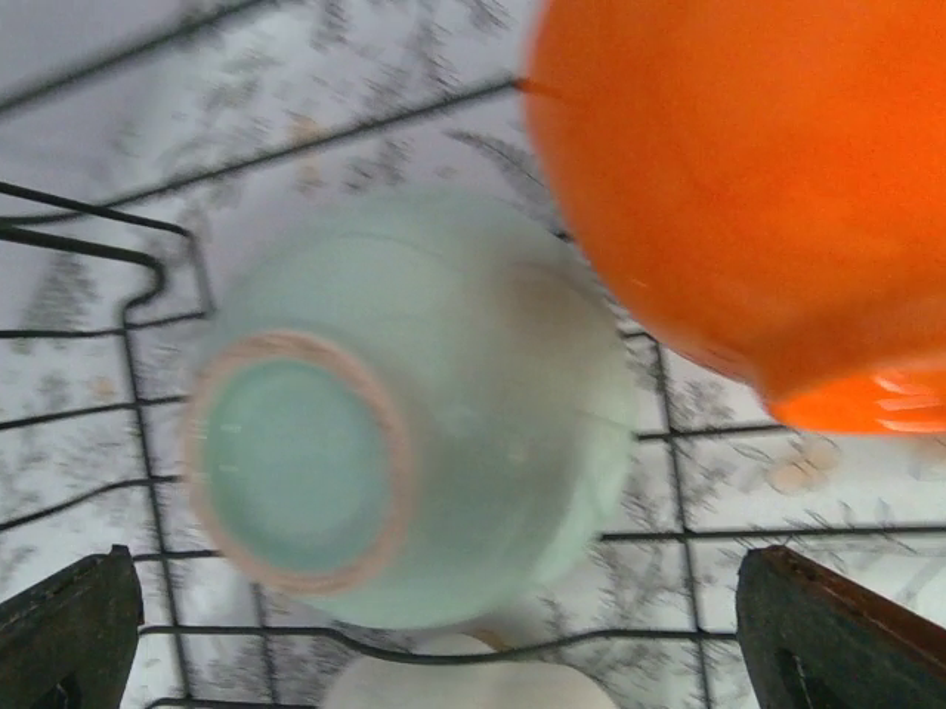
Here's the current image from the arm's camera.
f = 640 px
If the image is split into two equal columns numbered 0 and 1 from the left, which holds the orange bowl at pixel (791, 146), column 1 or column 0? column 1
If this photo were rotated a quarter turn clockwise, which part would the orange bowl at pixel (791, 146) end up in, bottom or top? bottom
